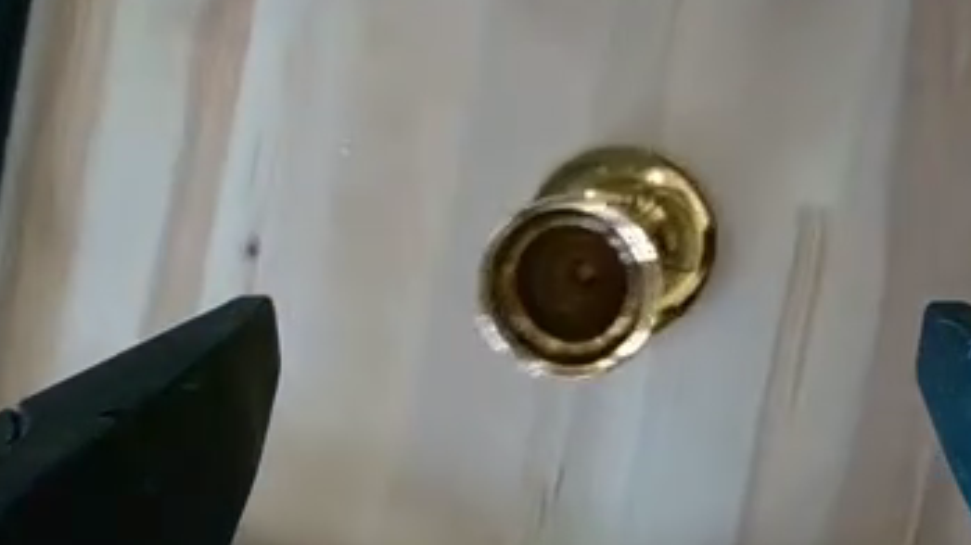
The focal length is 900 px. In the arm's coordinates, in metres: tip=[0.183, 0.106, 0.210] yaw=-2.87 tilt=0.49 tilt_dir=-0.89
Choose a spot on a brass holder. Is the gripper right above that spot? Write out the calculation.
Brass holder: pixel (602, 254)
Going straight down, the gripper lands at: (645, 337)
Offset right in the picture: about -0.008 m
Offset up in the picture: about 0.015 m
Picture right, in the arm's axes = (cos(yaw), sin(yaw)) = (cos(-2.87), sin(-2.87)) = (-0.963, -0.268)
Picture up, in the arm's axes = (-sin(yaw), cos(yaw)) = (0.268, -0.963)
Move = offset right * picture right + offset up * picture up = -0.008 * (-0.963, -0.268) + 0.015 * (0.268, -0.963) = (0.012, -0.012) m
New position = tip + move = (0.183, 0.106) + (0.012, -0.012) = (0.195, 0.094) m
Distance to move = sqrt(0.012^2 + (-0.012)^2) = 0.017 m
Lined up (within 0.02 m)? 0.017 < 0.02, so yes
